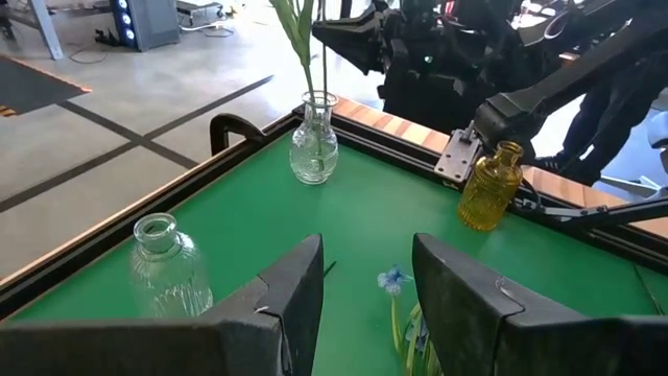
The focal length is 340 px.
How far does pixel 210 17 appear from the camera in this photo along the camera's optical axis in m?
3.69

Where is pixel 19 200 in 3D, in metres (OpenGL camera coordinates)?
(-1.412, -0.039, -1.484)

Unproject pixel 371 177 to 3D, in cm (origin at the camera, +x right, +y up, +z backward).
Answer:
(5.6, 2.4, -56.7)

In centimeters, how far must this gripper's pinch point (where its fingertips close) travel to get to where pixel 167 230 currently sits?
21.2

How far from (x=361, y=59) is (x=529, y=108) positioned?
249 millimetres

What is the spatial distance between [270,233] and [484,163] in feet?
1.01

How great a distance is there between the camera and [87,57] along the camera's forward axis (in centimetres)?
269.4

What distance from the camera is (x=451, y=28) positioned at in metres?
0.39

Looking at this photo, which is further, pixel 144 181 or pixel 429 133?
pixel 144 181

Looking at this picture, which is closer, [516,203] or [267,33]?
[516,203]

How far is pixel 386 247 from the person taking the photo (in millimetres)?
452

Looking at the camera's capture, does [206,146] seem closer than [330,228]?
No

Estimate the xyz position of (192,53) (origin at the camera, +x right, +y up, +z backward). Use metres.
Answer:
(-1.312, 1.242, -3.038)

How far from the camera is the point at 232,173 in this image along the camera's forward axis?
0.53 meters

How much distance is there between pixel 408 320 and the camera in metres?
0.37

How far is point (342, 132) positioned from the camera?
649 mm

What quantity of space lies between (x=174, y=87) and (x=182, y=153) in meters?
0.90

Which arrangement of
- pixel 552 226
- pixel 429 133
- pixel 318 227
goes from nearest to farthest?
pixel 318 227 → pixel 552 226 → pixel 429 133

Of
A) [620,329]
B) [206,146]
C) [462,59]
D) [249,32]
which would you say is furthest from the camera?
[249,32]

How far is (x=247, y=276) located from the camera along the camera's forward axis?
387mm

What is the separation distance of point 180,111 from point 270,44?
1.63 meters

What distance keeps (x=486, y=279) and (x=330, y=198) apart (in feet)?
1.44

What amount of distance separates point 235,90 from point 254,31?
4.914 feet

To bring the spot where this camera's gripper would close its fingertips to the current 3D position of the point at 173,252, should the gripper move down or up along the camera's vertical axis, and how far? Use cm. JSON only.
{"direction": "down", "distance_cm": 3.1}

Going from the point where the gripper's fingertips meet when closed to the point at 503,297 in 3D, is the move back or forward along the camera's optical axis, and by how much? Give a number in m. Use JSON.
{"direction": "back", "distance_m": 0.044}

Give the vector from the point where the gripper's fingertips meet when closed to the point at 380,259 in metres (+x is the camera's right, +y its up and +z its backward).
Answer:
(0.045, -0.068, -0.323)

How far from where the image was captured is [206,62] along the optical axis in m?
2.94
